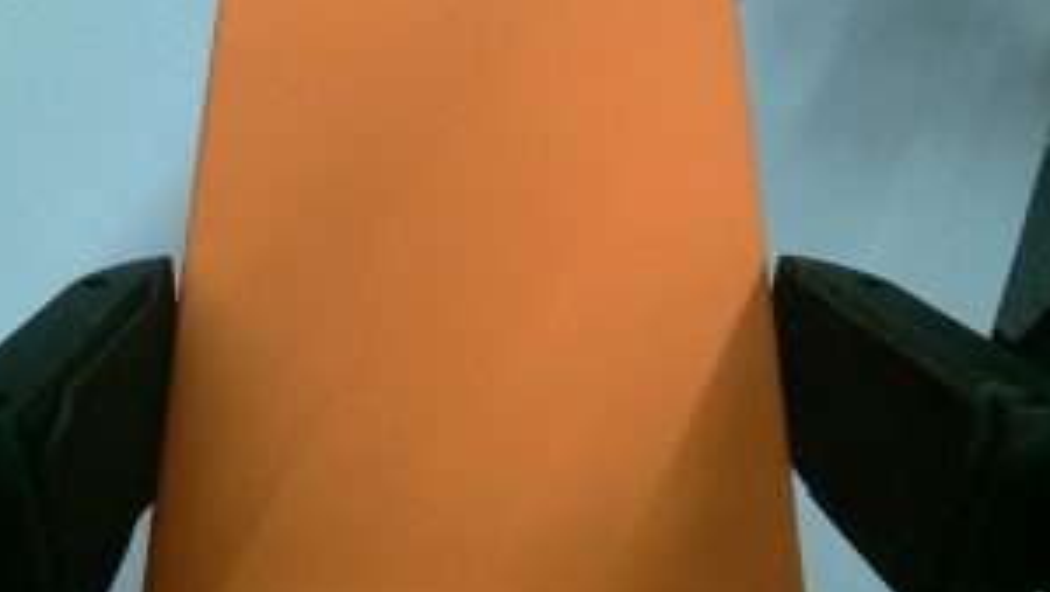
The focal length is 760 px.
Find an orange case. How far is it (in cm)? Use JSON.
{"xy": [477, 502], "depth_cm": 8.2}
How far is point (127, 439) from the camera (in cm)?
8.1
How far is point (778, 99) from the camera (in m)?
0.27
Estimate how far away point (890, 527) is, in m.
0.08
